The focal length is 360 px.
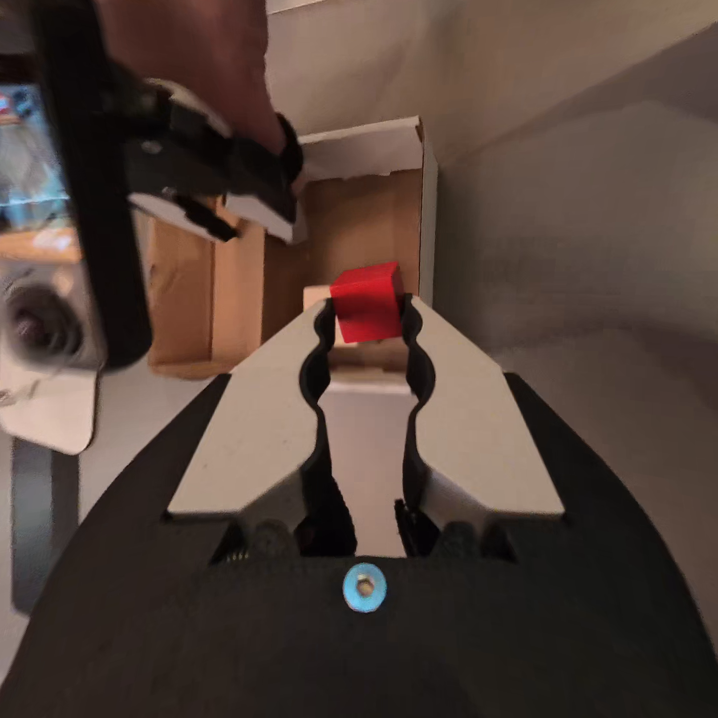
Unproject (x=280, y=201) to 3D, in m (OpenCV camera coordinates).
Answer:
(-0.039, -0.080, 0.177)

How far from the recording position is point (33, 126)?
3.61 inches

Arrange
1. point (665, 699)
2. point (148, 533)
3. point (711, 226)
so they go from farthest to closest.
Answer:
point (711, 226), point (148, 533), point (665, 699)

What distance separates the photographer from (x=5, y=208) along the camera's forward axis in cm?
10.1

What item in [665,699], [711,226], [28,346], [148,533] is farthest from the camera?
[711,226]

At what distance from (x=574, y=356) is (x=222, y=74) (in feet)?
0.758

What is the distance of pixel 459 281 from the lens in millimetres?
240

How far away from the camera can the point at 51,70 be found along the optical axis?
0.292 feet

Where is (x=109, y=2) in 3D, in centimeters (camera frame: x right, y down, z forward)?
(-8.1, -11.6, 11.1)

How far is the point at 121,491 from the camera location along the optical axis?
68 millimetres

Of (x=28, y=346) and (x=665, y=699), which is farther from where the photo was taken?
(x=28, y=346)

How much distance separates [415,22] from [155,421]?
395mm

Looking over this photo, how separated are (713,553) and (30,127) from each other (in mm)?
345

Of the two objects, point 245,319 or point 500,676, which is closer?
point 500,676

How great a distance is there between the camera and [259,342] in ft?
0.802

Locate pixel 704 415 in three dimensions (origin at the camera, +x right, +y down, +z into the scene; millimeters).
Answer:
(192, 30, 196)

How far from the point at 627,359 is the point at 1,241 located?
0.284 m

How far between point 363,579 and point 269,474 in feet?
0.086

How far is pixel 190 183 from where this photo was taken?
0.155 meters

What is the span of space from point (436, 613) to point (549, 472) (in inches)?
1.40

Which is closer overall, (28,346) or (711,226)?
(28,346)

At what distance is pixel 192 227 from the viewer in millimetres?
231

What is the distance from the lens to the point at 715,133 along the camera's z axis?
18.4cm
